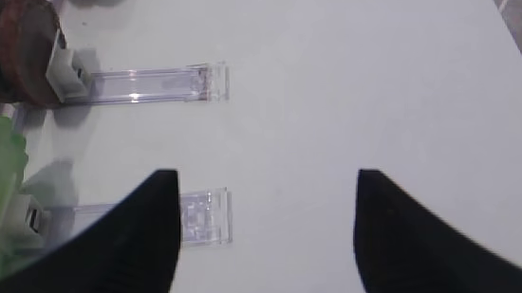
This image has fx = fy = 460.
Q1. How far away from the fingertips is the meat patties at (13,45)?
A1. 10.7in

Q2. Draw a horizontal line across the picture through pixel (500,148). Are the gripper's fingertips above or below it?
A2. below

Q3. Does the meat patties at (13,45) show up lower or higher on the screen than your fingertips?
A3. higher

